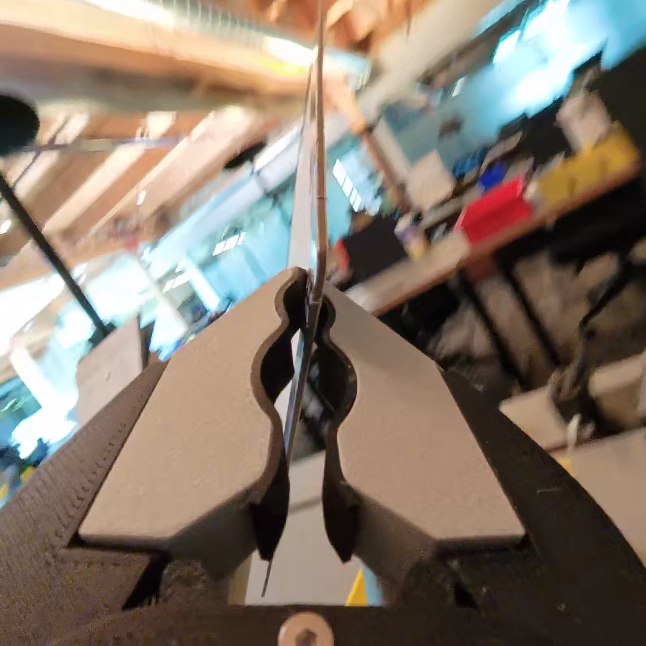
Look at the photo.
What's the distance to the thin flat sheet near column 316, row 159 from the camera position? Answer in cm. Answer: Measured from the camera, the thin flat sheet near column 316, row 159 is 12.3 cm away.
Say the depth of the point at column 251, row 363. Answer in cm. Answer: The camera sees the point at column 251, row 363 at a depth of 9.6 cm.
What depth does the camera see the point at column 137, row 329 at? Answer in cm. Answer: The point at column 137, row 329 lies at roughly 109.8 cm from the camera.
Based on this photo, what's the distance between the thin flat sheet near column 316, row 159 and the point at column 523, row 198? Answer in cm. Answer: As the crow flies, the thin flat sheet near column 316, row 159 to the point at column 523, row 198 is 179.5 cm.
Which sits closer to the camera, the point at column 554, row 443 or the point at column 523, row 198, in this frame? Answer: Between the point at column 554, row 443 and the point at column 523, row 198, the one more in the foreground is the point at column 554, row 443.
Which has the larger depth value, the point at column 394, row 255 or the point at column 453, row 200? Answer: Of the pair the point at column 394, row 255 and the point at column 453, row 200, the one farther out is the point at column 453, row 200.
